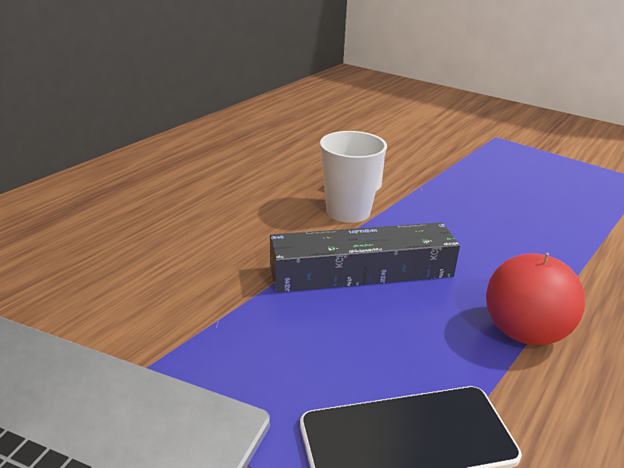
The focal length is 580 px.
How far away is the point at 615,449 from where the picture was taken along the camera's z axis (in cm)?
42.5

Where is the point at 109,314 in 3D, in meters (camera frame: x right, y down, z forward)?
(-0.188, 0.075, 0.535)

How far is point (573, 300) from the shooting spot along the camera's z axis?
47.6 cm

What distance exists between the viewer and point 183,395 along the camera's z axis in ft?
1.440

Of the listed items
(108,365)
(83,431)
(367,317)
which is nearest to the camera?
(83,431)

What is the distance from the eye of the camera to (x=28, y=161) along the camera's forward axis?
2.424 feet

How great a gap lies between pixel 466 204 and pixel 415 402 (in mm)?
357

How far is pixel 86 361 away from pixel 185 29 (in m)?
0.586

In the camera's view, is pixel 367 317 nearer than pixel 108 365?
No

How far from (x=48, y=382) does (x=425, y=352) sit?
0.309 m

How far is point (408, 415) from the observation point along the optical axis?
0.434 meters

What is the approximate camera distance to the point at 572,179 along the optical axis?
2.665ft

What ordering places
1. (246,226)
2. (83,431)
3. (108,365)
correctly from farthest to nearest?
1. (246,226)
2. (108,365)
3. (83,431)

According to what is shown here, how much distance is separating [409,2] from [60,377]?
972 millimetres

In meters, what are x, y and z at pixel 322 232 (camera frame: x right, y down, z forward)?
(0.011, -0.002, 0.592)

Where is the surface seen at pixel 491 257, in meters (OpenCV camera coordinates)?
(0.199, 0.025, 0.636)

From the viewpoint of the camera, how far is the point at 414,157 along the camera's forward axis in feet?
2.815

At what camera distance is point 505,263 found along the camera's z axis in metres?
0.514

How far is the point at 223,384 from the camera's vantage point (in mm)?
466

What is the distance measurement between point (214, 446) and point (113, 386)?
0.329 ft

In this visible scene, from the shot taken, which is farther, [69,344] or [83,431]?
[69,344]

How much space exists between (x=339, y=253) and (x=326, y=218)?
0.142 metres
